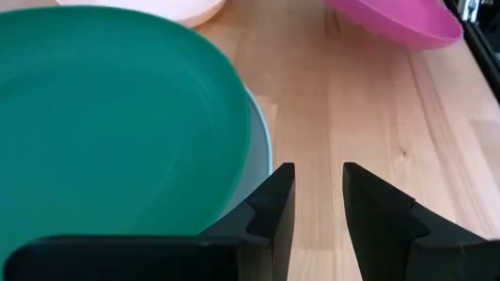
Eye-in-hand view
- the light blue plate at (261,141) fingertip range: 11 cm
